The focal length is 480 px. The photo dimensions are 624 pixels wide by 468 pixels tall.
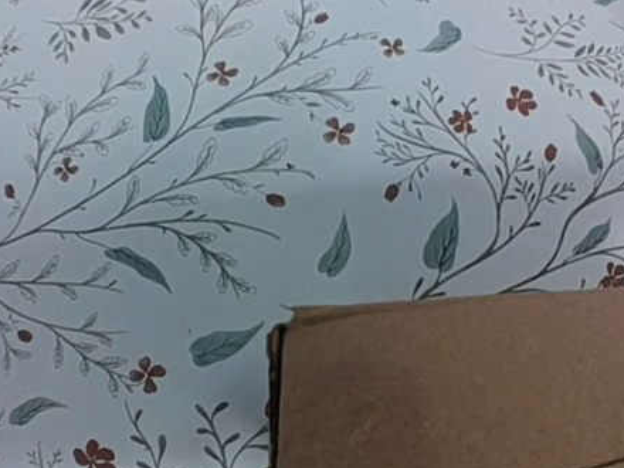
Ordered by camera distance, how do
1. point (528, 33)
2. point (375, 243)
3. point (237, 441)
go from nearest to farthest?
point (237, 441), point (375, 243), point (528, 33)

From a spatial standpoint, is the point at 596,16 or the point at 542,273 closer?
the point at 542,273

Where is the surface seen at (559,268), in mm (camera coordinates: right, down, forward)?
(111, 15, 198)

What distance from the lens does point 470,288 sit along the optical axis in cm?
19.6

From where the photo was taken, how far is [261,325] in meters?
0.191

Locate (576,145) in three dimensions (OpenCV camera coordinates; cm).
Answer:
(13.1, -4.4, 21.2)

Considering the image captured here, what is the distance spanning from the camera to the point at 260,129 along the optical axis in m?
0.212

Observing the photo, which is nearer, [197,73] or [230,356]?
[230,356]

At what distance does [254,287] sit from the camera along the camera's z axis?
19.5cm

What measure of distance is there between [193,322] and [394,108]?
0.130 metres

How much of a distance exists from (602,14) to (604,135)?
0.086m

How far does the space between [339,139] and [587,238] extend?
125mm

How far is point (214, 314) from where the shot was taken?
192 mm

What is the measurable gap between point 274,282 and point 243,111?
80 millimetres

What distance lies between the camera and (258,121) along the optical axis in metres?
0.213

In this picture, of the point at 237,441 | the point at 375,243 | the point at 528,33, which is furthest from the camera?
the point at 528,33

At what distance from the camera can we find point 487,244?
0.200m

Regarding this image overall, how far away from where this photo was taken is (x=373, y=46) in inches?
8.79

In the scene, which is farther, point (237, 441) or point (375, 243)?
point (375, 243)

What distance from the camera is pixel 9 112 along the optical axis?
215 mm

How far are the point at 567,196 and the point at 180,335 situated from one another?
18.5 centimetres

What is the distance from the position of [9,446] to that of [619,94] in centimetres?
35.3

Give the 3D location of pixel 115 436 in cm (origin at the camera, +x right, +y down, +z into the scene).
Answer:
(-8.2, 8.5, 17.9)
